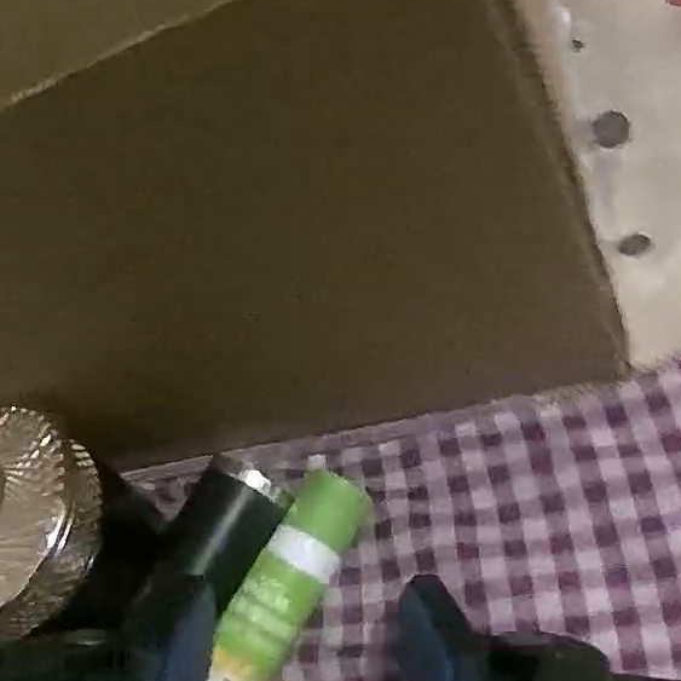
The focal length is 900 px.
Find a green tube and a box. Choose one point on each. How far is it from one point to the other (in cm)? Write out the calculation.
Green tube: at (280, 613), depth ~ 18.1 cm
Box: at (171, 226), depth ~ 16.2 cm
Difference across the image ~ 7.9 cm
Depth difference = 18.1 - 16.2 = 1.9 cm
Distance = sqrt(difference across the image**2 + depth difference**2) = sqrt(7.9**2 + 1.9**2) = 8.1 cm
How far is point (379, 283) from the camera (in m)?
0.17
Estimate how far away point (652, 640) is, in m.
0.16
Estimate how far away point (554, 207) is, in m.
0.14
